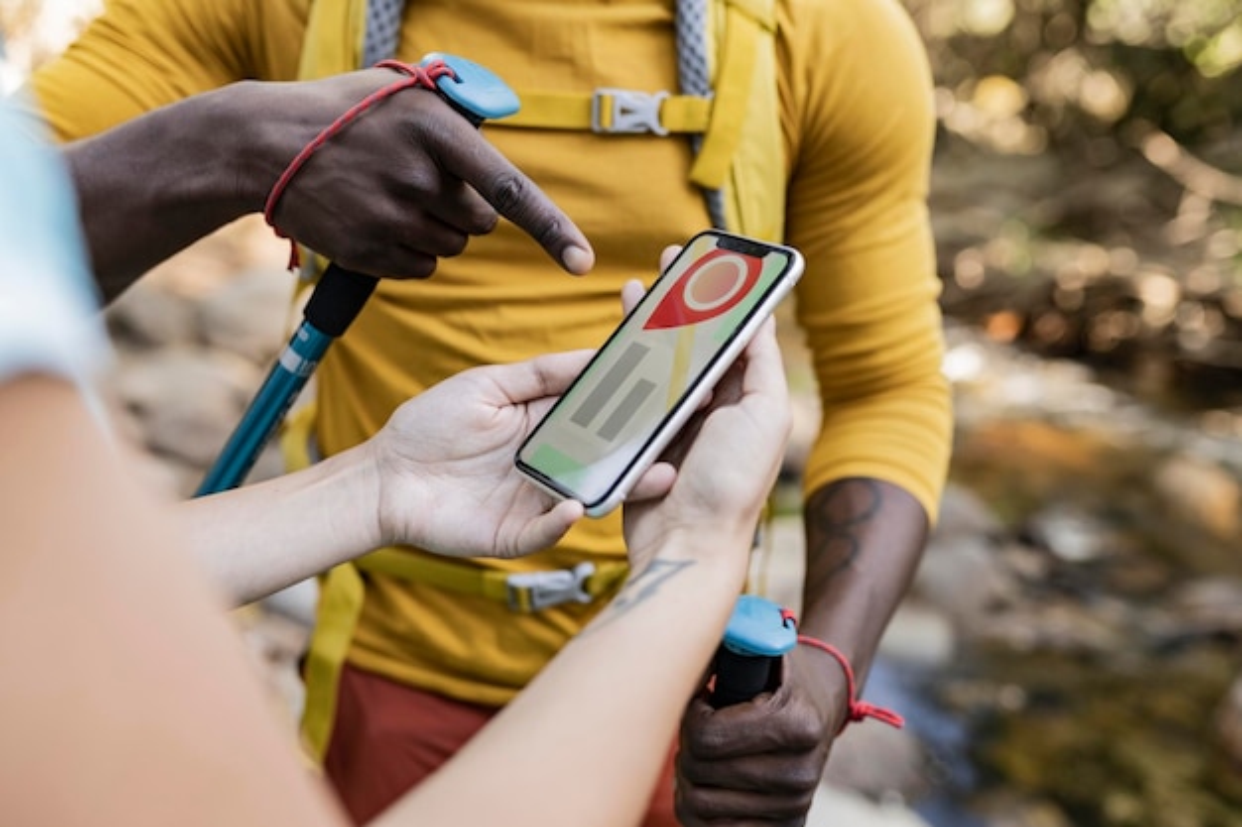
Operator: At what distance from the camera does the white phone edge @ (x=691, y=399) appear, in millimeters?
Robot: Maybe 773 millimeters.
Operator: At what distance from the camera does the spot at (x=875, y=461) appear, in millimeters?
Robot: Maybe 1018 millimeters.
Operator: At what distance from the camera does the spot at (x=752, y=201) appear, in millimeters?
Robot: Maybe 953 millimeters.
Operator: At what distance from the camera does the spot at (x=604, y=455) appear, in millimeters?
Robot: Maybe 779 millimeters.
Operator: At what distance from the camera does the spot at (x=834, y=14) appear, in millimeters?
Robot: Maybe 960 millimeters.
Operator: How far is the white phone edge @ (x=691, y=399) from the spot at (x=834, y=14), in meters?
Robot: I'd say 0.282 meters.
